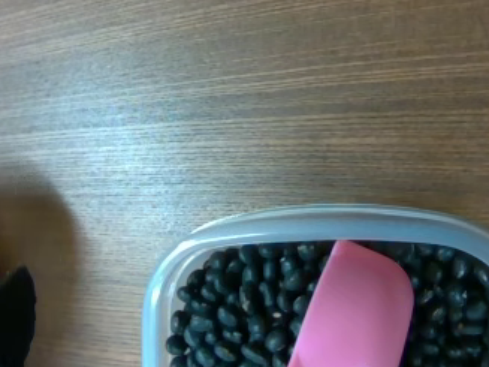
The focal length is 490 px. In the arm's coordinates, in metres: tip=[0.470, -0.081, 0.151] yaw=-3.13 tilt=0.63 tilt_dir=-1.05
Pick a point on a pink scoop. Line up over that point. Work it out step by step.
Pink scoop: pixel (350, 345)
Spot straight below the gripper: (354, 242)
Offset right in the picture ~ 0.001 m
Offset up in the picture ~ -0.034 m
Picture right, in the arm's axes = (cos(yaw), sin(yaw)) = (cos(-3.13), sin(-3.13)) = (-1.000, -0.012)
Picture up, in the arm's axes = (-sin(yaw), cos(yaw)) = (0.012, -1.000)
Move = offset right * picture right + offset up * picture up = 0.001 * (-1.000, -0.012) + (-0.034) * (0.012, -1.000) = (-0.001, 0.034) m
Target = tip + move = (0.470, -0.081) + (-0.001, 0.034) = (0.469, -0.047) m
Distance to move = sqrt((-0.001)**2 + 0.034**2) = 0.034 m
Lined up before the move (within 0.02 m)? 0.034 >= 0.02, so no
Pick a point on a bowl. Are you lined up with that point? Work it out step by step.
Bowl: pixel (310, 222)
Spot straight below the gripper: (354, 242)
Offset right in the picture ~ -0.017 m
Offset up in the picture ~ 0.006 m
Picture right, in the arm's axes = (cos(yaw), sin(yaw)) = (cos(-3.13), sin(-3.13)) = (-1.000, -0.012)
Picture up, in the arm's axes = (-sin(yaw), cos(yaw)) = (0.012, -1.000)
Move = offset right * picture right + offset up * picture up = -0.017 * (-1.000, -0.012) + 0.006 * (0.012, -1.000) = (0.017, -0.006) m
Target = tip + move = (0.470, -0.081) + (0.017, -0.006) = (0.487, -0.087) m
Distance to move = sqrt(0.017**2 + (-0.006)**2) = 0.018 m
Lined up (within 0.02 m)? 0.018 < 0.02, so yes
